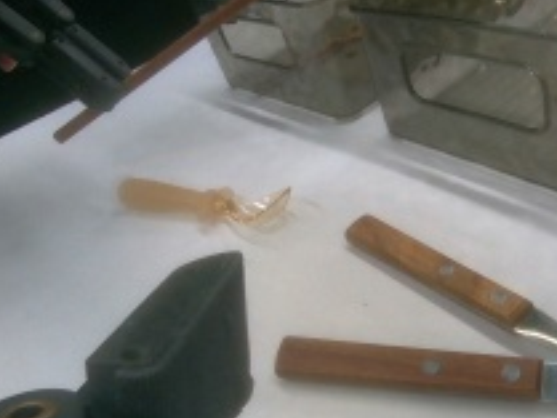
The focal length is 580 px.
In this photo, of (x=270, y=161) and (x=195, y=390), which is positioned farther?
(x=270, y=161)

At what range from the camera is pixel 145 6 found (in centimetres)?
105.2

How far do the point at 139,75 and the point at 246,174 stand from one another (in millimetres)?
82

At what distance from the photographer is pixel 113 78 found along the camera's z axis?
0.342 metres

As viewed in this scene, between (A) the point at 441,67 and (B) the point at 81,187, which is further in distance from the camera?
(B) the point at 81,187

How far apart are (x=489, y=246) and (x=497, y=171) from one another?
0.053 meters

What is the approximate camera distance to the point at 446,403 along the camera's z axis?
0.189m

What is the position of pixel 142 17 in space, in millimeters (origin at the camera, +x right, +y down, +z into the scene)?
(-222, -323, 1058)

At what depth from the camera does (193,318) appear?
77mm

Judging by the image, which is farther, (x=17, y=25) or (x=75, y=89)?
(x=75, y=89)

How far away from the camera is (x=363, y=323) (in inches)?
9.12

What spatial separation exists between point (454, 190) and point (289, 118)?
0.153 metres

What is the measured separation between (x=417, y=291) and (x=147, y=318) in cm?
17.5

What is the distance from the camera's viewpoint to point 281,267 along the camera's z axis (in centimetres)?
27.9

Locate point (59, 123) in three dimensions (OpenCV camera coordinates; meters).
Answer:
(-0.177, -0.069, 0.524)

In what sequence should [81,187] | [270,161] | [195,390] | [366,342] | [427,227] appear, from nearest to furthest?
1. [195,390]
2. [366,342]
3. [427,227]
4. [270,161]
5. [81,187]

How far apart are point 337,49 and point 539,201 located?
0.499 ft

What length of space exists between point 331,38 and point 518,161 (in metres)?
0.136

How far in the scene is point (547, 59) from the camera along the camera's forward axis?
0.211 m

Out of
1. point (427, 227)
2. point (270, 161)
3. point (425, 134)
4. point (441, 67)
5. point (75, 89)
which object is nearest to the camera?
point (427, 227)

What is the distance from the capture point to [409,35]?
27.1 centimetres

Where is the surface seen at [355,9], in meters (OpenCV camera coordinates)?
(0.040, -0.099, 0.294)

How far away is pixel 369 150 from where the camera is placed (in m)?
0.335
